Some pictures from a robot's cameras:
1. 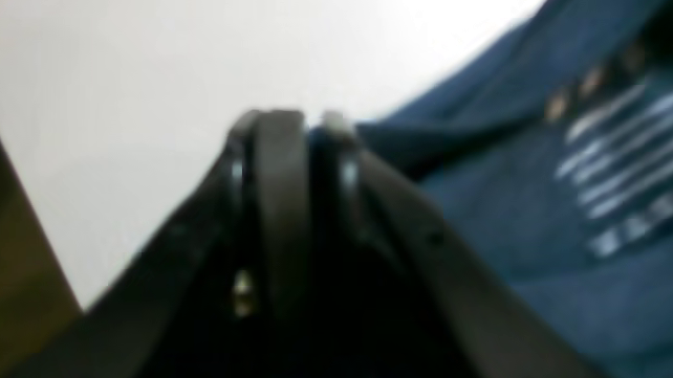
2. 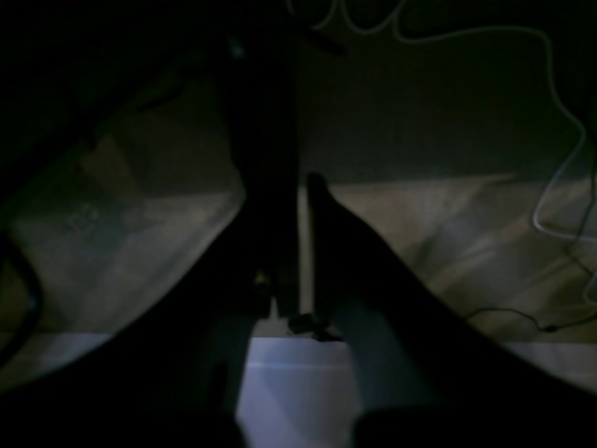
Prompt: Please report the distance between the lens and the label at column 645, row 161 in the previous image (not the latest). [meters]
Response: 0.149 m.

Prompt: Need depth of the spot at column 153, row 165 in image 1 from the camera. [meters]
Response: 0.165 m.

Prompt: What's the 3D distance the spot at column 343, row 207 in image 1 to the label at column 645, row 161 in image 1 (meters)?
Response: 0.094 m.

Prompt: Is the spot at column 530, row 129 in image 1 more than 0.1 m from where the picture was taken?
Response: Yes.

